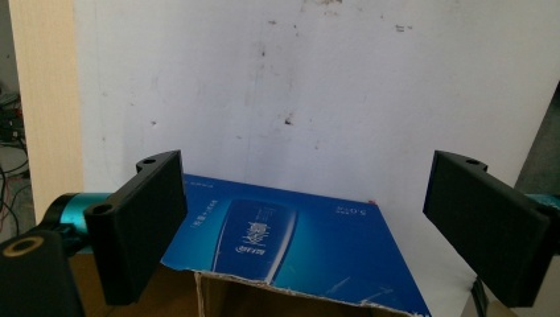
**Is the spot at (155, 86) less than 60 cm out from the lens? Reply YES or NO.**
YES

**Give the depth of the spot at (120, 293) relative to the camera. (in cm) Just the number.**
7.1

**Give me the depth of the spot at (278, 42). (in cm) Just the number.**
29.5

